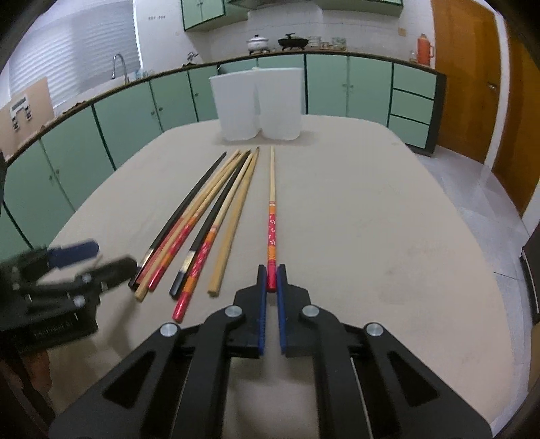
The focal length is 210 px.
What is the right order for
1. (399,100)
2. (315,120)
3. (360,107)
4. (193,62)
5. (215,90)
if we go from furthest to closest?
1. (193,62)
2. (360,107)
3. (399,100)
4. (315,120)
5. (215,90)

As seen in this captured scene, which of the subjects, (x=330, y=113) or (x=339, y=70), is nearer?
(x=339, y=70)

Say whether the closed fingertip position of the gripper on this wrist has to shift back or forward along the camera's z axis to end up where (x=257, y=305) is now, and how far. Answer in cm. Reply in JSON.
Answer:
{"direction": "back", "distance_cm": 4.8}

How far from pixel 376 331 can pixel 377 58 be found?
1.81 meters

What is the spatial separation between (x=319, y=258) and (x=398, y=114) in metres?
1.77

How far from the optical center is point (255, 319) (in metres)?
0.07

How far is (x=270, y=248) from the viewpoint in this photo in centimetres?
15.2

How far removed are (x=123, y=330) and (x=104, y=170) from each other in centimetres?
149.7

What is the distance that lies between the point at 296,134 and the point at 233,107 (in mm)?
115

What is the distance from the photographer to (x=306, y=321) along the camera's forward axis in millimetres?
71

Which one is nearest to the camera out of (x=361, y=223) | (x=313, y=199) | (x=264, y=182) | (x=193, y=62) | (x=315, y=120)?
(x=361, y=223)

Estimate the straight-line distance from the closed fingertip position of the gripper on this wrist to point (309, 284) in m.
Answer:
0.03

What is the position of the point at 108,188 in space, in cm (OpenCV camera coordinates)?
(-28.9, -5.8, 28.2)

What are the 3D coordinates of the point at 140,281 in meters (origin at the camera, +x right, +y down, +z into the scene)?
(-0.106, 0.049, 0.139)

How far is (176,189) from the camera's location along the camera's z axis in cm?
24.3

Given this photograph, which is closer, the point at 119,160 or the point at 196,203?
the point at 196,203

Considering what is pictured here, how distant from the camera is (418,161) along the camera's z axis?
0.26 metres

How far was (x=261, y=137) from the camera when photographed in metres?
0.35

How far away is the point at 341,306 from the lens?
0.12 m

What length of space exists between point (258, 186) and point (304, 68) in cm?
174.5

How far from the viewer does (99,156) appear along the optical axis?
3.280 ft

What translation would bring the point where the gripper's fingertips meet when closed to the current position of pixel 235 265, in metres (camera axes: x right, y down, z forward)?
(-0.028, -0.003, 0.023)

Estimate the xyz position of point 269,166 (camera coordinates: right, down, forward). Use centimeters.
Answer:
(-0.2, -6.9, 26.0)

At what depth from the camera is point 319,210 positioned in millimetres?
191

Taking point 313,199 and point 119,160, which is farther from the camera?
point 119,160

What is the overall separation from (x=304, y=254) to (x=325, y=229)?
33 mm

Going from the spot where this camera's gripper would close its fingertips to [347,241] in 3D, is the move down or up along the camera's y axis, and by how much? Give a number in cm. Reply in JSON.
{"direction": "up", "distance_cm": 2.0}
